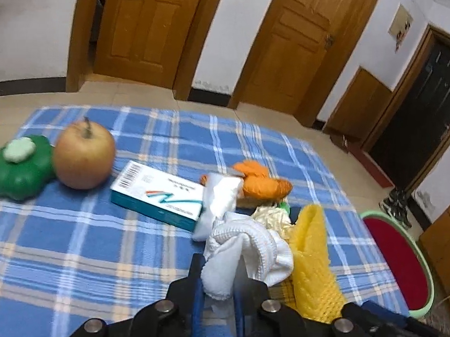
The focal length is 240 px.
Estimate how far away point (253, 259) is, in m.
0.12
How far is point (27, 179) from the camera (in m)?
0.17
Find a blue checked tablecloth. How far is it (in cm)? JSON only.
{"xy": [52, 261], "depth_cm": 15.5}
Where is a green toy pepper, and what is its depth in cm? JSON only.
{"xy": [20, 172], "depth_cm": 16.9}
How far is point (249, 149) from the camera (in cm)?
37.1
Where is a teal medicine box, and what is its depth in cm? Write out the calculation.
Location: (158, 200)
Opposite edges: (116, 178), (203, 211)
Size in the image = √((203 - 116)² + (211 - 178)²) = 93 px
Actual size ≈ 9.2 cm
Distance from the camera = focal length × actual size / size in the image = 240 × 9.2 / 93 = 23.7 cm
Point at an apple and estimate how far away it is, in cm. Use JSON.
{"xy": [84, 158], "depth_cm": 18.4}
